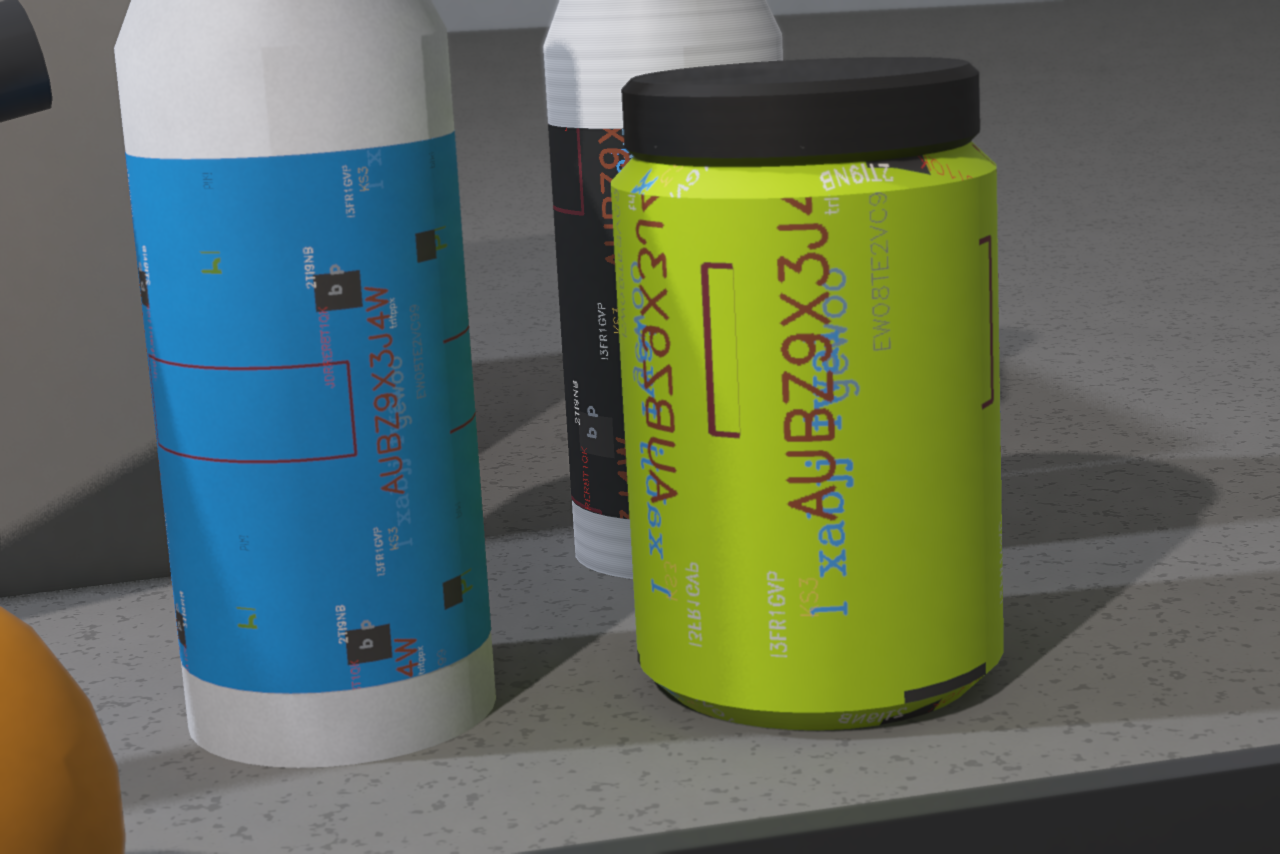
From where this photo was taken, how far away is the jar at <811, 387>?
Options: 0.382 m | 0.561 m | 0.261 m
0.382 m
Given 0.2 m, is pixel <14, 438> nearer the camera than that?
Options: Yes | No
No
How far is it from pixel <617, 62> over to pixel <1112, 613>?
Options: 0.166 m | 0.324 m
0.166 m
